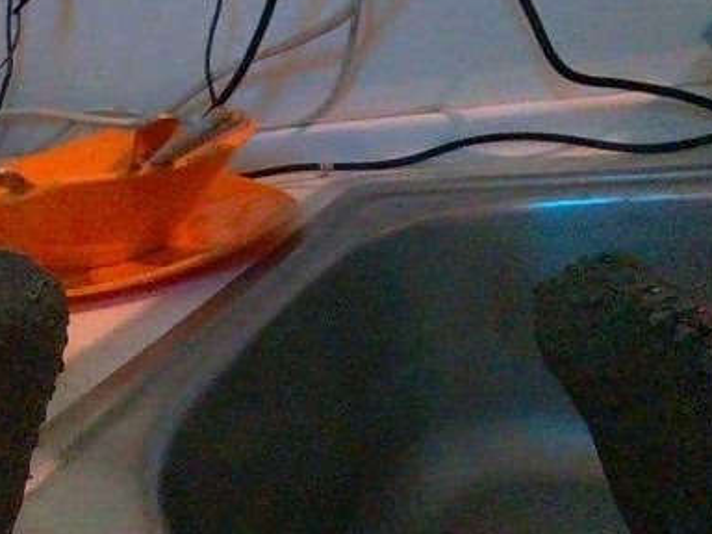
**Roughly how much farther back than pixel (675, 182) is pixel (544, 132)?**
Around 7.4 centimeters deeper.

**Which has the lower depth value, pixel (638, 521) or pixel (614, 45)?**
Pixel (638, 521), I think.

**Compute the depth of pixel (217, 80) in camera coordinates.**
It's roughly 54.2 centimeters from the lens.

